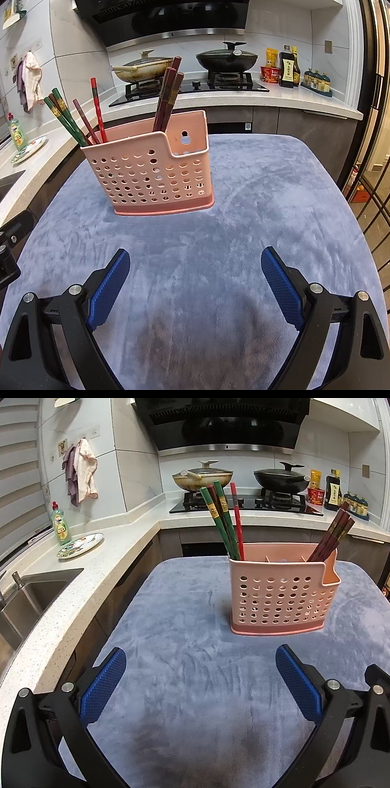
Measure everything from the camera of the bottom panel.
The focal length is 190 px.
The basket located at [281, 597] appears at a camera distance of 9.9 inches.
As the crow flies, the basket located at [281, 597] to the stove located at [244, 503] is 29.1 inches.
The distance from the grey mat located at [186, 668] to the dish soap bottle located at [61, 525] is 33.7 inches.
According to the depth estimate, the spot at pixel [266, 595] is 10.1 inches from the camera.
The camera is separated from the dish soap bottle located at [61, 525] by 26.2 inches.
